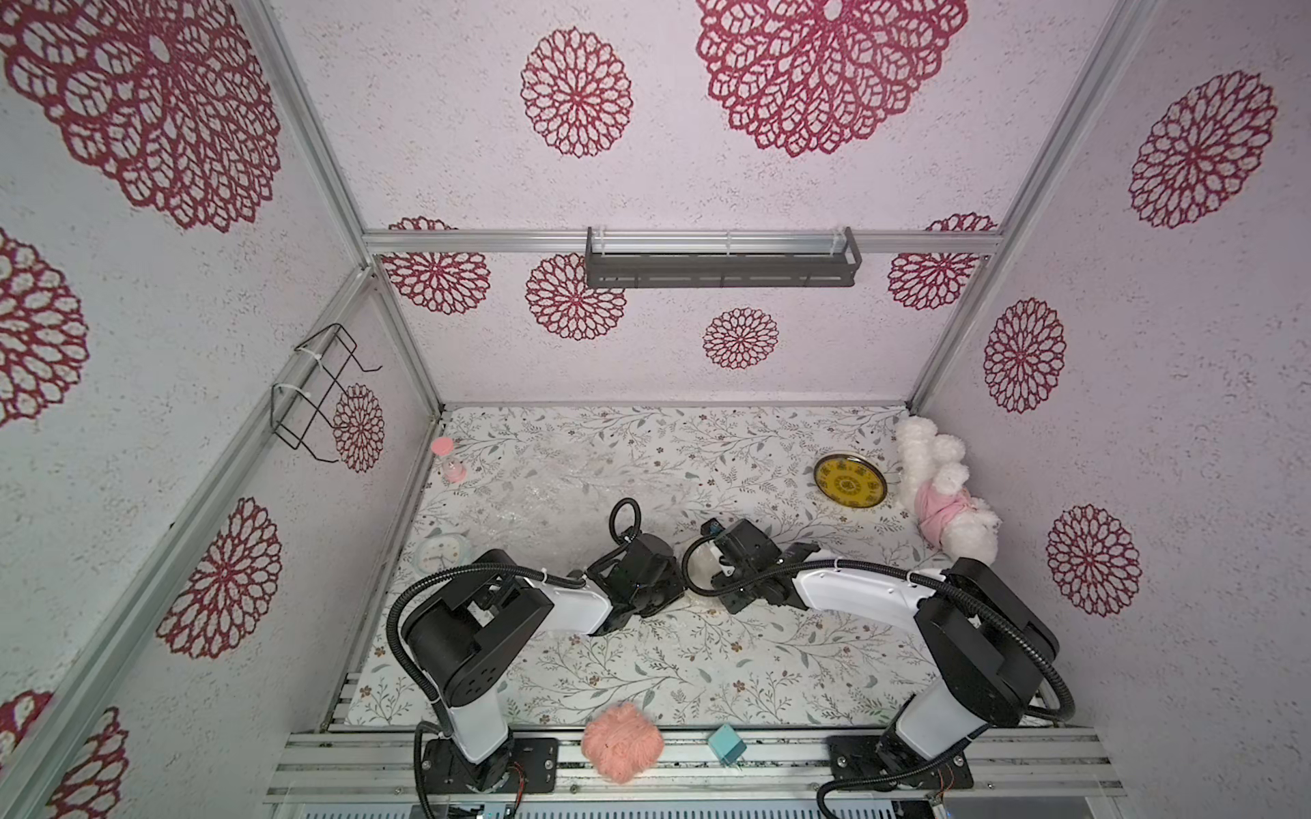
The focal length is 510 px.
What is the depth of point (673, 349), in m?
1.169
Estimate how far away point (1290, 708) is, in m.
0.548
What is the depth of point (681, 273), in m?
0.903
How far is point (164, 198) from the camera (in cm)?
58.2
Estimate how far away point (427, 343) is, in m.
1.138
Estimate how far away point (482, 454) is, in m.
1.145
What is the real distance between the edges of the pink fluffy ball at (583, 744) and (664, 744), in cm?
11.7
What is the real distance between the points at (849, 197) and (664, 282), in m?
0.361
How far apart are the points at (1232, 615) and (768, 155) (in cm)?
88.2
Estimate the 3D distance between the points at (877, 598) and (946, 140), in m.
0.765
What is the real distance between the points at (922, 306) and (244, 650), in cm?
133.2
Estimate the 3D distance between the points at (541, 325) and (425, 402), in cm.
36.7
